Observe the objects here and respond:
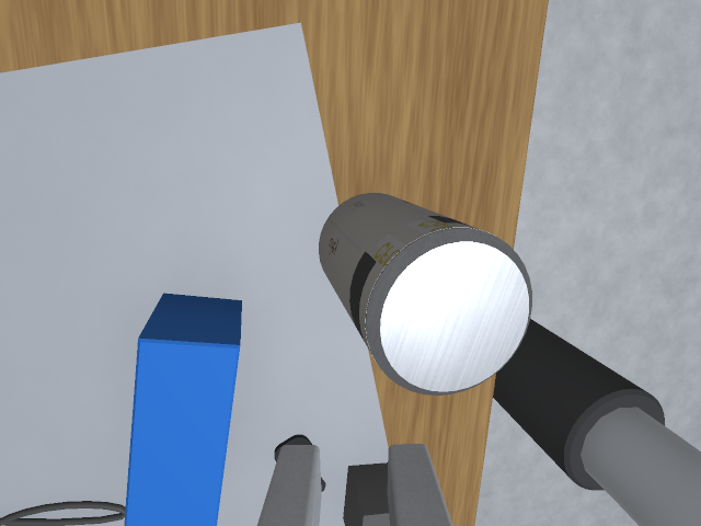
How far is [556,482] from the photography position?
130.4cm

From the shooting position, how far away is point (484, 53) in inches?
10.28

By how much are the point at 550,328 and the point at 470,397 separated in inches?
36.93

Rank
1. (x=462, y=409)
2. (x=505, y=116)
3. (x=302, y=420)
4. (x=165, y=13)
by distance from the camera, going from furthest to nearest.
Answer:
(x=462, y=409), (x=302, y=420), (x=505, y=116), (x=165, y=13)

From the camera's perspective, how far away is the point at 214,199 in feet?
0.815

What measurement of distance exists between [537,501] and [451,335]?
142.4 cm

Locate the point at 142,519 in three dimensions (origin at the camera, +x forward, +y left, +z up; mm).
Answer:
(218, 102, -126)

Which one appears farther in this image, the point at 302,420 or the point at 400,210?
the point at 302,420

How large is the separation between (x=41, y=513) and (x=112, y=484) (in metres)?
0.044

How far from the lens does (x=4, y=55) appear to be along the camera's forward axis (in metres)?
0.212

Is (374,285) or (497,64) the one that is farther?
(497,64)

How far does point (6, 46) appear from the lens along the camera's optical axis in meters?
0.211

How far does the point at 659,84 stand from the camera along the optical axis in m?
1.040

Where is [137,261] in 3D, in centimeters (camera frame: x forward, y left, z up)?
(24.8, 11.9, 0.1)

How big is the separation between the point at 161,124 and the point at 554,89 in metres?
0.985

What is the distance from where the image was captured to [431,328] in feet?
0.521

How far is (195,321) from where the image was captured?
0.735 feet

